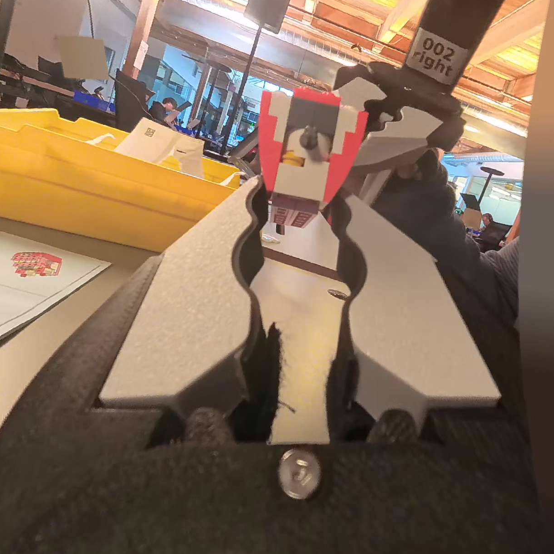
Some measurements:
Input: camera to the surface at (153, 110) distance pls
Output: 4.736 m
Input: Between the surface at (446, 256) and the surface at (138, 100), how far is it?
Output: 2.387 m
Input: the surface at (381, 407) or the surface at (138, 100) nearer to camera
Output: the surface at (381, 407)
